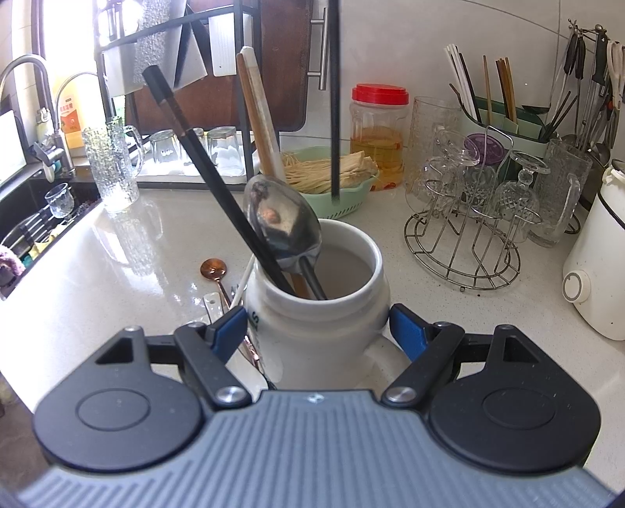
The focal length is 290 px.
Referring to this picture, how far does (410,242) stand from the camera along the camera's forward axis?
14.27 inches

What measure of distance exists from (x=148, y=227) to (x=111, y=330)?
190mm

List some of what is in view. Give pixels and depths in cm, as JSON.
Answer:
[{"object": "large metal spoon", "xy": [283, 224], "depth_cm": 14.1}, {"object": "white chopstick", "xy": [460, 81], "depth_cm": 34.2}, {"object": "small copper spoon", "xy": [213, 269], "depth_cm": 31.5}, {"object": "pale speckled counter", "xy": [117, 281], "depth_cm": 29.7}, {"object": "white ceramic jar", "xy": [316, 312], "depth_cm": 11.2}, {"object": "black chopstick", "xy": [207, 172], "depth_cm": 10.6}]

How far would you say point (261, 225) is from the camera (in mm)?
139

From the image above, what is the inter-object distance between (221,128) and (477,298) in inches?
18.70

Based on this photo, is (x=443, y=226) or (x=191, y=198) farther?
(x=191, y=198)

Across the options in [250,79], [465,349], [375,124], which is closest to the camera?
[465,349]

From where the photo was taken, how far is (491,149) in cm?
29.0

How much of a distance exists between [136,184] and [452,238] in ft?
1.765

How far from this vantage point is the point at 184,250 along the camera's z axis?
13.69 inches

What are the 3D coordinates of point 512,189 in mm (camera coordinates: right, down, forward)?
(255, -66, 308)

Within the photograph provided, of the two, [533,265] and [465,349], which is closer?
[465,349]

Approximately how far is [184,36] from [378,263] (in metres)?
0.438

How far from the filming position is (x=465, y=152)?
29.8 cm

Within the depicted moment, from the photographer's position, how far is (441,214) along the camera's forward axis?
39.9 centimetres

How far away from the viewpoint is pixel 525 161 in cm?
28.1

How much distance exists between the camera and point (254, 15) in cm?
33.6

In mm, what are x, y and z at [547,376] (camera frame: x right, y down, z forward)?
(58, 34, 49)
